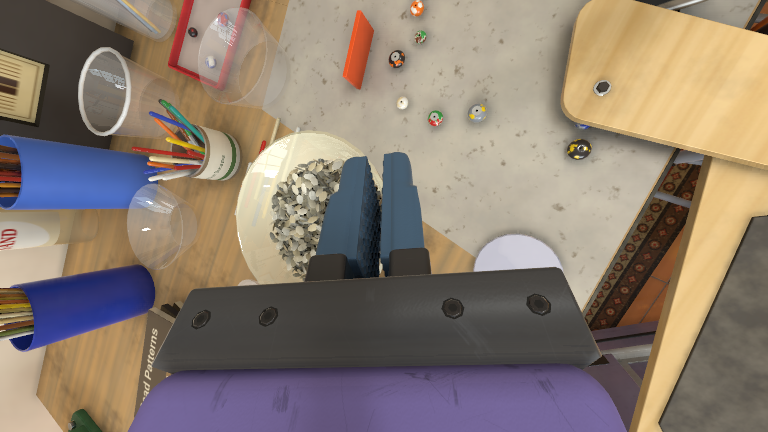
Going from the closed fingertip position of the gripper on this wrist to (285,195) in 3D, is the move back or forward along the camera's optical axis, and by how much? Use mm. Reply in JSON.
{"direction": "forward", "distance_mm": 38}

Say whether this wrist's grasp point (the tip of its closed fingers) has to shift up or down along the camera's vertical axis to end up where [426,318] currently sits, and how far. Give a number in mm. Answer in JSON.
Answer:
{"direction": "down", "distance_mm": 36}

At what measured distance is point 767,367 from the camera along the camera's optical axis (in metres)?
0.23

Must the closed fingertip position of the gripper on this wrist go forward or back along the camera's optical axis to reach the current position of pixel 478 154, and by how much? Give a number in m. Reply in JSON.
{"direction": "forward", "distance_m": 0.186}

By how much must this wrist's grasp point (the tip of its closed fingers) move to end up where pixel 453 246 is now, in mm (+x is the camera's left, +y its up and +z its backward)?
(-84, -50, -200)

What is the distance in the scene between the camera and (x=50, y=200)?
1.318ft

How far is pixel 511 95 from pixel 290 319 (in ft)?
1.07

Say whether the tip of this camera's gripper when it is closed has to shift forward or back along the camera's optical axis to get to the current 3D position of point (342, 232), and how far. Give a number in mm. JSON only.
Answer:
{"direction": "back", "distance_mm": 42}

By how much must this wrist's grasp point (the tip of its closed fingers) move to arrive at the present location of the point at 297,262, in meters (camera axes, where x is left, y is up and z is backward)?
(0.053, -0.042, -0.041)

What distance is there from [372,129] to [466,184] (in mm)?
140

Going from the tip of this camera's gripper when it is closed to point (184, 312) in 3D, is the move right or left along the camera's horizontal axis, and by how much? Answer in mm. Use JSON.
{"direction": "left", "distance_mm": 50}

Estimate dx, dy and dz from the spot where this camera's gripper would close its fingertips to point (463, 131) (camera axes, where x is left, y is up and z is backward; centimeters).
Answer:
(-9.3, 8.4, -19.1)

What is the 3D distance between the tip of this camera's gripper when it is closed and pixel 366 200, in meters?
0.03

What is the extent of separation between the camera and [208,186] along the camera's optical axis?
1.545ft

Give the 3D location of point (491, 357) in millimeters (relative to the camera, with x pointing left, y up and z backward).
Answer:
(-21, -27, -53)

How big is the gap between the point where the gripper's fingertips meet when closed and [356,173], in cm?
2.4

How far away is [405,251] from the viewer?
0.08 metres

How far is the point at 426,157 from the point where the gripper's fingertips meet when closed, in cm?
22.1

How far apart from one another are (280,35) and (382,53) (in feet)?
0.56

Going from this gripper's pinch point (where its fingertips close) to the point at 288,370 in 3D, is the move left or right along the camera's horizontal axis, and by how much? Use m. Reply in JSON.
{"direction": "left", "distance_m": 0.020}
